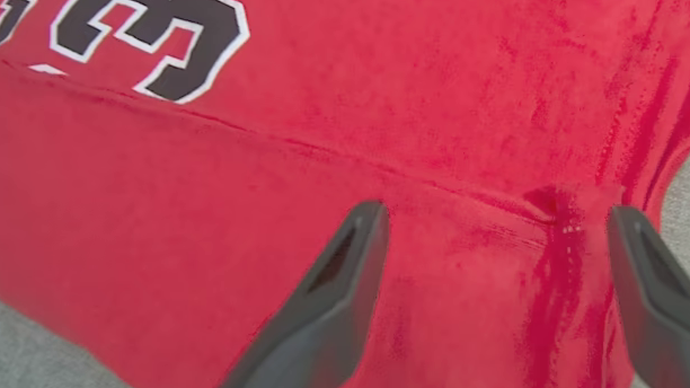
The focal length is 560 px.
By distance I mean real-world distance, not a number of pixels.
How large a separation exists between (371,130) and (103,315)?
9.3 centimetres

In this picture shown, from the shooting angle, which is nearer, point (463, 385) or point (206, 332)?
point (463, 385)

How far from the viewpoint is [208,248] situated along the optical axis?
0.17 meters

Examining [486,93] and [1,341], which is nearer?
[486,93]

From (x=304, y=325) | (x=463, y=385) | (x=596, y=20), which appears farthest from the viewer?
(x=596, y=20)

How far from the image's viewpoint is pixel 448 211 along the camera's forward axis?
0.15 meters

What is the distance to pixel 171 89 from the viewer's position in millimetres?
204

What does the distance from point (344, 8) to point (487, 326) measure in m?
0.12

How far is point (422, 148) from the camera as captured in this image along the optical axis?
16.6 centimetres

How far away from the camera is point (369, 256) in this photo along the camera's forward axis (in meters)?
0.10

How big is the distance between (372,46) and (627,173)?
0.306 feet

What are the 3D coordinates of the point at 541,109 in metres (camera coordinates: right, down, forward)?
(0.058, -0.025, 0.158)

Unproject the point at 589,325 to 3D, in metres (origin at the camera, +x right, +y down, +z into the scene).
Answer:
(0.058, 0.032, 0.127)

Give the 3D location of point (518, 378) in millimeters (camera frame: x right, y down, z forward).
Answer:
(41, 45, 131)

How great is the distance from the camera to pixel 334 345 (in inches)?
3.29

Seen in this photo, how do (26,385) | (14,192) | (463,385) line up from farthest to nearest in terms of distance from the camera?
(14,192) > (26,385) > (463,385)

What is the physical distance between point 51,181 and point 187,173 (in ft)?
0.16

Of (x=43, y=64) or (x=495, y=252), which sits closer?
(x=495, y=252)

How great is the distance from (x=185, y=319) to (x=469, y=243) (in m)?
0.08

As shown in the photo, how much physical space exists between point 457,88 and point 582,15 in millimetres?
47

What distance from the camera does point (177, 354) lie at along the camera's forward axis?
0.545ft

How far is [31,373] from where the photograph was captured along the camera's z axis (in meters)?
0.18

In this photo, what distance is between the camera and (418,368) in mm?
139
